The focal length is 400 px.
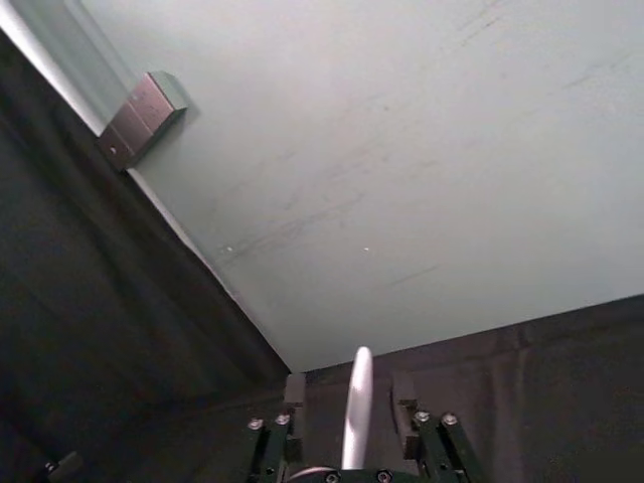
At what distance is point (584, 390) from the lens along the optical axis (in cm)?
29.5

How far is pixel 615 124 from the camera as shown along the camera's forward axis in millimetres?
535

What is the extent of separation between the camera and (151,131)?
32.62 inches

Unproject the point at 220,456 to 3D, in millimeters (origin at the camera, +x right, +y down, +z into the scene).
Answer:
(-135, 288, 527)

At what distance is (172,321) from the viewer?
0.969 m

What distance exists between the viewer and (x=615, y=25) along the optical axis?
49.2 centimetres

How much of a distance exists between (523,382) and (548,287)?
41.4cm

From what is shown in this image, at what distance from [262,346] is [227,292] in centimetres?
16.7

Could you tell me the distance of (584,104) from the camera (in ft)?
1.769

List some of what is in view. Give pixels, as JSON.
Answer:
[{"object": "handle", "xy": [354, 404]}]

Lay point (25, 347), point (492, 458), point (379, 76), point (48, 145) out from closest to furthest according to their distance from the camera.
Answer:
point (492, 458) → point (379, 76) → point (25, 347) → point (48, 145)

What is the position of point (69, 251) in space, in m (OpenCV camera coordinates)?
(-0.558, 0.020, 0.871)

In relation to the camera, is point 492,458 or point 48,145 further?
point 48,145

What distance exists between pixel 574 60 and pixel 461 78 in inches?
5.65

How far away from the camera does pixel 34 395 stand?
0.792 meters

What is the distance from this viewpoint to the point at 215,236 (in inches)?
37.80

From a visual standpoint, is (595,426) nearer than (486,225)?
Yes

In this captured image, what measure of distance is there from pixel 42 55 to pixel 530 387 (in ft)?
3.687
